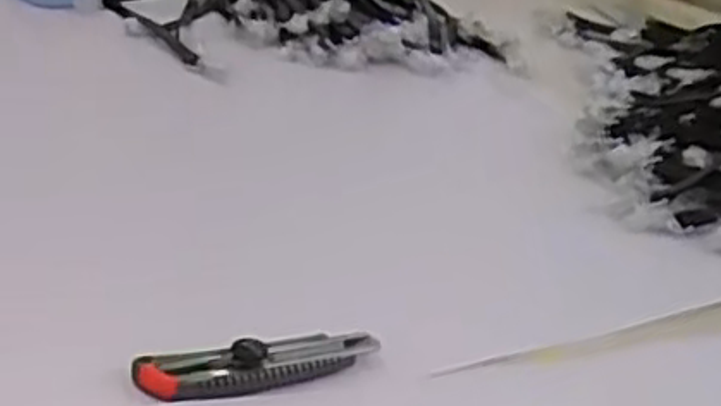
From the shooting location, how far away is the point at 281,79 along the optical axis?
1199 mm

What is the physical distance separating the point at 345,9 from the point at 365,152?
0.178 m

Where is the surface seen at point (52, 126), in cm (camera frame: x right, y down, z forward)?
(-39.8, -9.8, 132.1)

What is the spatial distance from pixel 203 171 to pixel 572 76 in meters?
0.470

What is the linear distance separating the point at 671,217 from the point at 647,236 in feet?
0.090

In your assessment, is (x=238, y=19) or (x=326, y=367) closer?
(x=326, y=367)

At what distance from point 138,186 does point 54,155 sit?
0.116 metres

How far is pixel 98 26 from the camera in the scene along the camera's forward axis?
1221mm

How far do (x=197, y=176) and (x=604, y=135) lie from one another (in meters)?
0.540

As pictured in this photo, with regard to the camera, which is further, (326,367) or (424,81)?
(424,81)

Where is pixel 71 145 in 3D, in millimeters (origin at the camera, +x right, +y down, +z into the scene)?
(-372, -74, 1320)

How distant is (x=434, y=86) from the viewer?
3.990 feet

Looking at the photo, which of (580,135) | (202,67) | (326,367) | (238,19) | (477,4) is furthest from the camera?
(477,4)

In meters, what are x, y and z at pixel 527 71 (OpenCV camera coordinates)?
(0.197, -0.156, 1.235)

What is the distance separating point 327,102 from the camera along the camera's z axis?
1.219 meters

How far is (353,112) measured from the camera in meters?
1.235

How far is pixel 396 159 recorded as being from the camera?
1.257 m

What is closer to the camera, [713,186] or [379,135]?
[713,186]

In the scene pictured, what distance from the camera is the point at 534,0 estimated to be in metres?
1.568

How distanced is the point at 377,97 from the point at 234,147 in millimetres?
188

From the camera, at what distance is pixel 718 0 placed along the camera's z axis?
59.33 inches

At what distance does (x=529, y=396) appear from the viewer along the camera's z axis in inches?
26.70

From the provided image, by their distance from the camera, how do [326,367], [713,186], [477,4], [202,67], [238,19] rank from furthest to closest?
[477,4]
[238,19]
[202,67]
[713,186]
[326,367]
